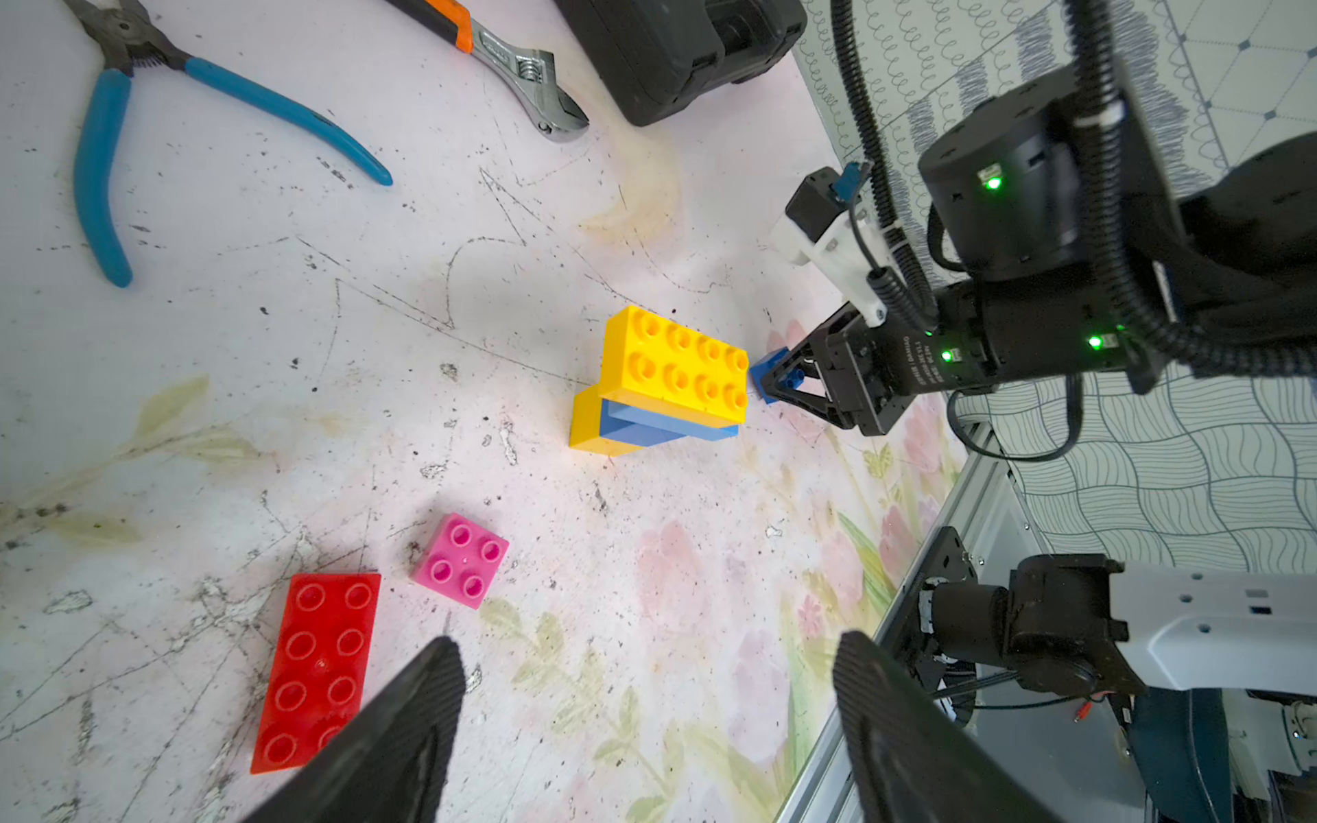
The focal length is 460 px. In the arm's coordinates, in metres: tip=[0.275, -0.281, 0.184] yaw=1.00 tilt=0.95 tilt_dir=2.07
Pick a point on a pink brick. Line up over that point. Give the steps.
Pink brick: at (464, 558)
Spot straight below the gripper: (471, 609)
Gap right in the image ≈ -0.006 m
Gap up in the image ≈ 0.021 m
Image right, in the arm's axes = (cos(yaw), sin(yaw)) = (cos(1.00), sin(1.00)) = (0.540, 0.841)
Image up, in the arm's axes = (-sin(yaw), cos(yaw)) = (-0.841, 0.540)
Move = gap right * image right + gap up * image up = -0.006 * (0.540, 0.841) + 0.021 * (-0.841, 0.540) = (-0.021, 0.006) m
Goal = tip + move = (0.275, -0.281) + (-0.021, 0.006) = (0.254, -0.275) m
Distance to move = sqrt((-0.021)^2 + 0.006^2) = 0.022 m
Lined up already (within 0.02 m)? 0.022 >= 0.02, so no
